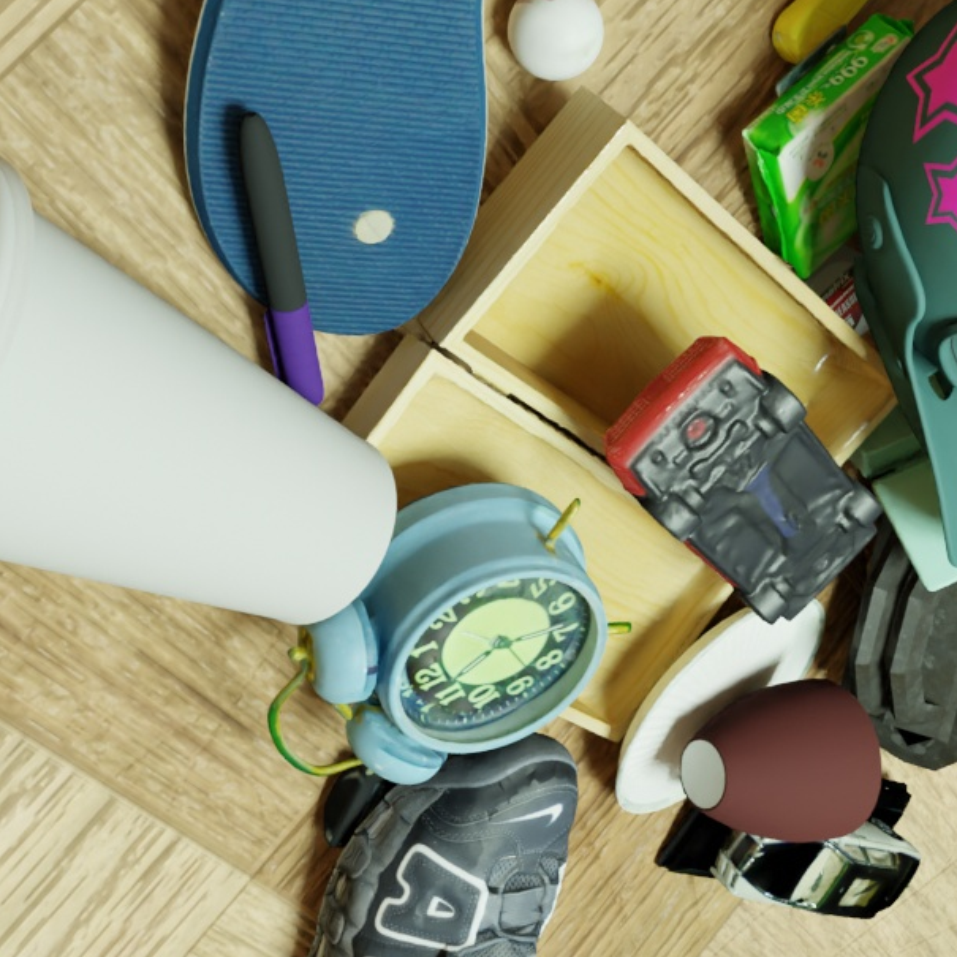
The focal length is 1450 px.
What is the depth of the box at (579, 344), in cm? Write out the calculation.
Edges: (869, 346), (566, 720)
Physical span ≈ 22.8 cm
Span in pixels = sqrt((869 - 566)^2 + (720 - 346)^2) = 481 px
Depth = focal length * physical span / span in pixels = 1450 * 22.8 / 481 = 68.7 cm
